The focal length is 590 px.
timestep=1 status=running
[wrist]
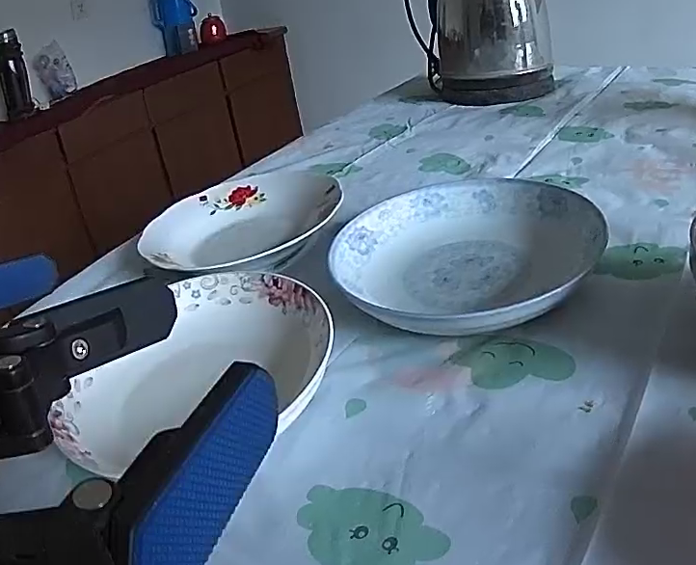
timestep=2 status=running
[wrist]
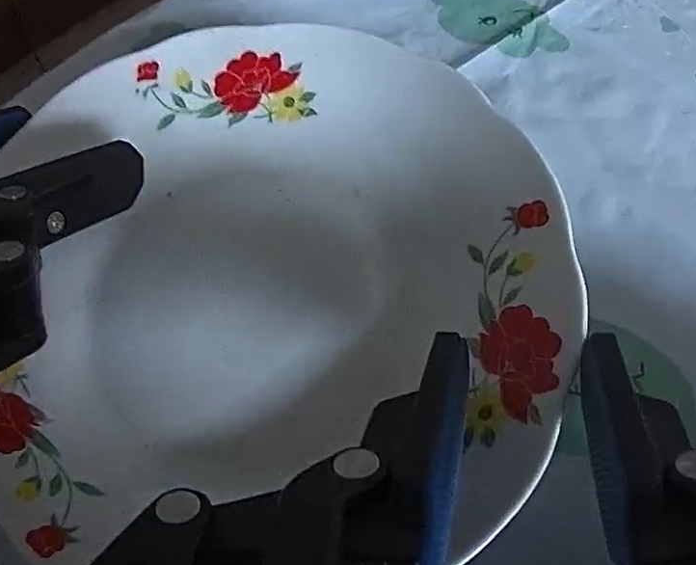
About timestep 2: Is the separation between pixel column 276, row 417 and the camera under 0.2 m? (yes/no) Yes.
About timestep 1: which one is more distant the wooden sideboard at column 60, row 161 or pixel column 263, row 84 pixel column 263, row 84
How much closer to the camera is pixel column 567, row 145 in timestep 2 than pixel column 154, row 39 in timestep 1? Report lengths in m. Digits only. 2.30
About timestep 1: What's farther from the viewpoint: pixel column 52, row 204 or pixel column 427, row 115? pixel column 52, row 204
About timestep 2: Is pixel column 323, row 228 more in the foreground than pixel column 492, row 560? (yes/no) No.
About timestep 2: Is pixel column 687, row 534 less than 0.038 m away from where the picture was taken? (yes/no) No.
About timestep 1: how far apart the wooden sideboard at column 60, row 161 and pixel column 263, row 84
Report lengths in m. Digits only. 1.03
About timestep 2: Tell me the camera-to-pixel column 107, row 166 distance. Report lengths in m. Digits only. 0.15
